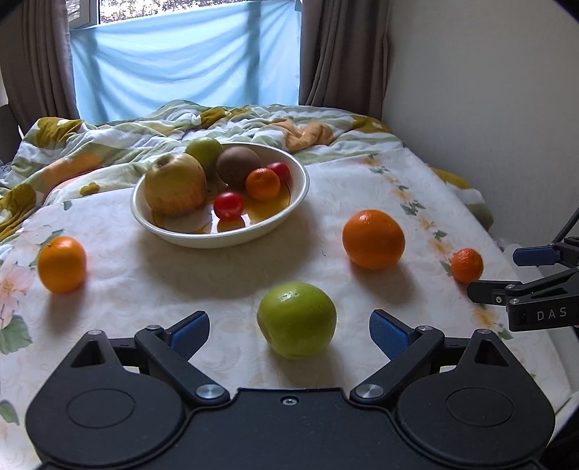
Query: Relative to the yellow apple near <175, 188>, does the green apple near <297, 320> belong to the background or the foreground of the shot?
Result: The foreground.
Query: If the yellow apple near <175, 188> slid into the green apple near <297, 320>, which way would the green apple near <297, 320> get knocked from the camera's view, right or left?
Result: Right.
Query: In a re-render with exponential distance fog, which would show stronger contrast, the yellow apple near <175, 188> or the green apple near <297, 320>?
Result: The green apple.
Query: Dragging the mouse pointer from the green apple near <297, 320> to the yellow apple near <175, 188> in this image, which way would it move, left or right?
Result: Left.
